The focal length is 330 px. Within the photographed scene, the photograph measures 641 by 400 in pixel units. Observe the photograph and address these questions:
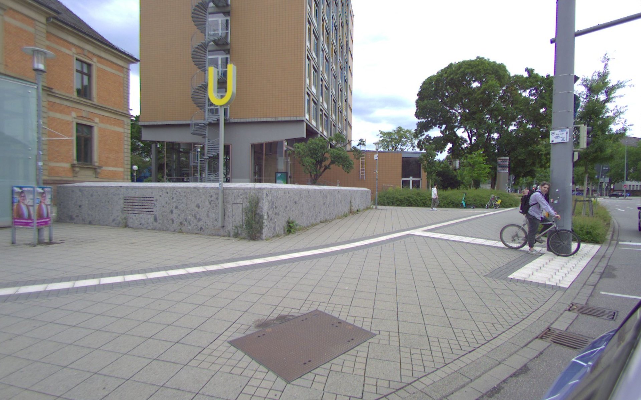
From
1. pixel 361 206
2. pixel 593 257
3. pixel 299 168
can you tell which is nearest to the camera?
pixel 593 257

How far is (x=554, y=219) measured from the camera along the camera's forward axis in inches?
317

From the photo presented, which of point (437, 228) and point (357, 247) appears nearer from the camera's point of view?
point (357, 247)

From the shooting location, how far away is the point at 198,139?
33.8 meters

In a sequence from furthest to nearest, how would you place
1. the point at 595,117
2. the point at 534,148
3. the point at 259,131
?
the point at 534,148
the point at 259,131
the point at 595,117

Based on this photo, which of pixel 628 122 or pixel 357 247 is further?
pixel 628 122

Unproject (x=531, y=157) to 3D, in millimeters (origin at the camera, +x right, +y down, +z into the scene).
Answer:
(26141, -4559, 40275)

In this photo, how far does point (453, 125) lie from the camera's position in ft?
164

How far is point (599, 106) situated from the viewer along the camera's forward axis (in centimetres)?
1374

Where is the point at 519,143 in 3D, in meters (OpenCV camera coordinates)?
(28.02, -7.00, 45.61)

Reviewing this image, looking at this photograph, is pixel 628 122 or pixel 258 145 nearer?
pixel 628 122

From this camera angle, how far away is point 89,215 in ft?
35.3

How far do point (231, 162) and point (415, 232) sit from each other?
25.5 m

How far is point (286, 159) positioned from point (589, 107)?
78.5 ft

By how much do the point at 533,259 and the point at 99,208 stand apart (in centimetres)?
1223

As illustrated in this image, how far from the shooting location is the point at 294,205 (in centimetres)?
1035

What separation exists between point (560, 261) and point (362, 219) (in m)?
7.56

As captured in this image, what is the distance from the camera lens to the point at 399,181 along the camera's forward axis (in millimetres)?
34103

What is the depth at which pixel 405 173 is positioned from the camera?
39.7 m

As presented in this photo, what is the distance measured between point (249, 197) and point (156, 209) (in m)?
3.24

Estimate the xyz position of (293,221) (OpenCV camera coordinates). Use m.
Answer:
(-0.69, 0.75, 10.01)

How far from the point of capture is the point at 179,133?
34269 millimetres

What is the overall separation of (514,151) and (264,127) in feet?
101
